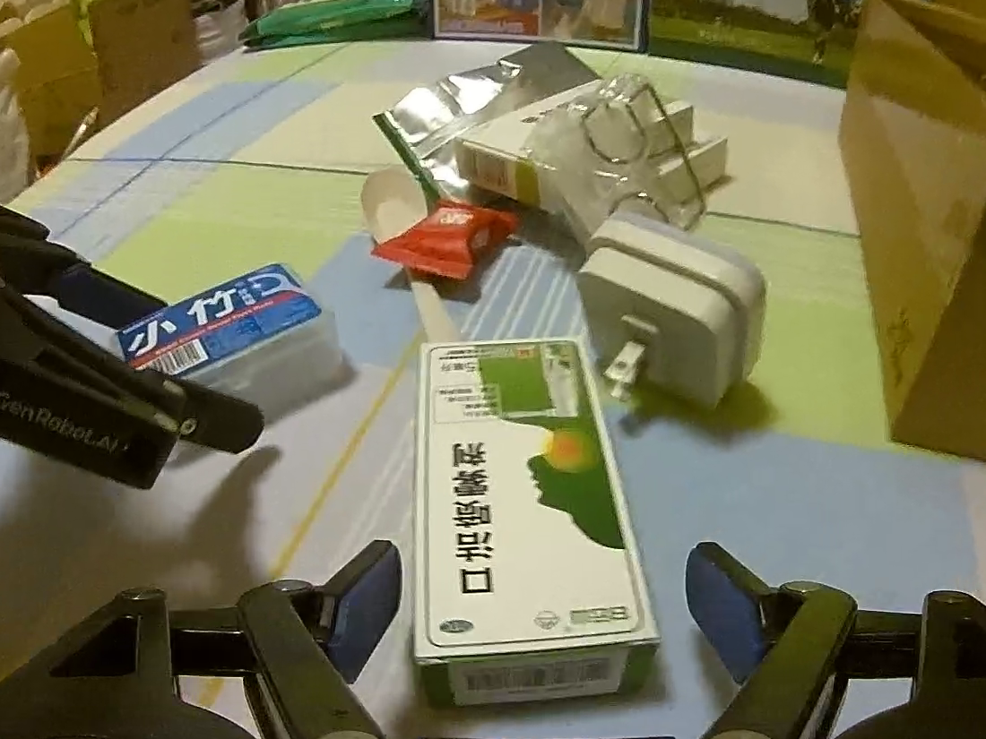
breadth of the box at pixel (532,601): 5.4 cm
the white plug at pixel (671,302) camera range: 20.5 cm
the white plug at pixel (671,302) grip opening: 6.1 cm
